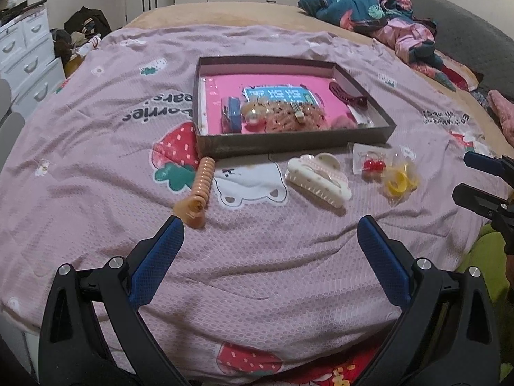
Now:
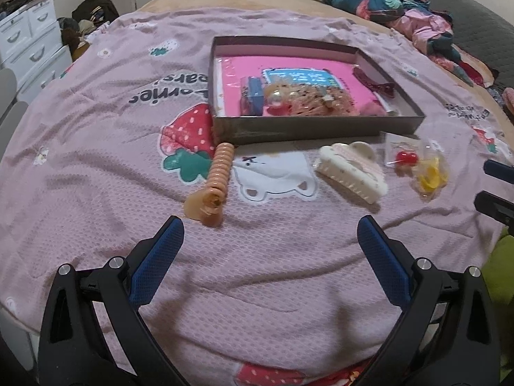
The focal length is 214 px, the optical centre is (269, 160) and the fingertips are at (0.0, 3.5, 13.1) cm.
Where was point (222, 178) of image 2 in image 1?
[204, 187]
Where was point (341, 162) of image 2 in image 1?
[307, 172]
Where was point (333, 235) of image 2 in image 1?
[301, 235]
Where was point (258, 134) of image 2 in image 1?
[236, 149]
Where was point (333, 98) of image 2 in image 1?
[305, 114]
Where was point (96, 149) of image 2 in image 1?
[95, 163]
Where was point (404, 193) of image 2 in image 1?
[371, 197]
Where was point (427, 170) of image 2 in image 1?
[395, 176]
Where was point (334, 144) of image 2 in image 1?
[302, 156]
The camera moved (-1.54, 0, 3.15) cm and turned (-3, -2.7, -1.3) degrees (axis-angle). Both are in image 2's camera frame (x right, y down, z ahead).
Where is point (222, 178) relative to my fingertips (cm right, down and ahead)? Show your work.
In image 1: (204, 187)
Lens distortion: small
With the camera's turn undone = (204, 187) rotated by (3, 2.7, 1.3) degrees = (215, 174)
Disparity in x = 215 - 222 = -7 px, too small to triangulate
Estimated depth ~ 17.1 cm
Right of the camera = (x - centre x) * depth / focal length = (222 - 269) * 17.1 / 214 = -3.8 cm
Down from the camera = (y - centre y) * depth / focal length = (178 - 160) * 17.1 / 214 = 1.4 cm
Offset = (right, down, depth) - fingertips = (-3.8, 1.4, 17.1) - (0.0, 3.5, 13.1) = (-3.8, -2.1, 4.0) cm
Between the fingers? no
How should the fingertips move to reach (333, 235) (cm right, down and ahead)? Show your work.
In image 1: (301, 235)
Lens distortion: too large to triangulate
Estimated depth ~ 16.4 cm
Right of the camera ~ 5.4 cm
Down from the camera ~ 6.3 cm
Offset = (right, down, depth) - fingertips = (5.4, 6.3, 16.4) - (0.0, 3.5, 13.1) = (5.4, 2.8, 3.3) cm
Between the fingers? no
